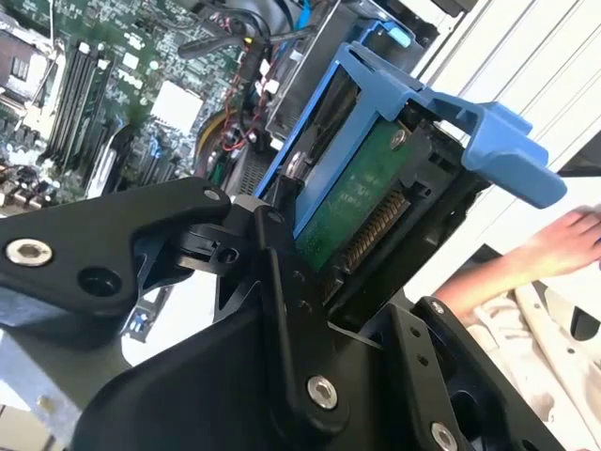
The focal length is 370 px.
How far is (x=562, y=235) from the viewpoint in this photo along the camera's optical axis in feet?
2.083

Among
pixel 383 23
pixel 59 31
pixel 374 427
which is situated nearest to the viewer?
pixel 374 427

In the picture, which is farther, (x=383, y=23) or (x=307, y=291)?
(x=383, y=23)

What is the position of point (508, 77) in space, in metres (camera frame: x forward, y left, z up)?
(0.408, -0.232, 0.162)

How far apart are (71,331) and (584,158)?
67.1 cm

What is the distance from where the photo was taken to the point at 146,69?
39.3cm

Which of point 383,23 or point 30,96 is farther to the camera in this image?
point 30,96

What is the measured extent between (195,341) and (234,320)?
0.034 feet

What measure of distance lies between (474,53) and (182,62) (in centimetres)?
31.2

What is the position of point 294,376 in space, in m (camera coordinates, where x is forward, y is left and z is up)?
(0.064, 0.001, -0.026)

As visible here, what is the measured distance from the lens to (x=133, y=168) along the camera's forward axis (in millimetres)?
450

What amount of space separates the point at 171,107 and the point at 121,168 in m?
0.105

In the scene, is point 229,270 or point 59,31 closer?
point 229,270

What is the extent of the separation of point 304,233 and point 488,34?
382 mm

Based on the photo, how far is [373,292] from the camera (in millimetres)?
107

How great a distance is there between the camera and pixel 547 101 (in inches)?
16.50

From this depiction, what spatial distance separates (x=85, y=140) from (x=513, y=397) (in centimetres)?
46.4

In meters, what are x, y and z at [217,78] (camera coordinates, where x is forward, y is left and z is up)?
(0.399, 0.088, 0.157)

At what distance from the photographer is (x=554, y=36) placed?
0.386 m

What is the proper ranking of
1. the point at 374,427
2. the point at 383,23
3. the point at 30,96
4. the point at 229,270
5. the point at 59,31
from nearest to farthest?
the point at 374,427
the point at 229,270
the point at 383,23
the point at 59,31
the point at 30,96

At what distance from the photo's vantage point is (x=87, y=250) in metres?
0.070

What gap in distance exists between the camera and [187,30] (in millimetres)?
376

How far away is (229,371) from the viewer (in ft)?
0.220
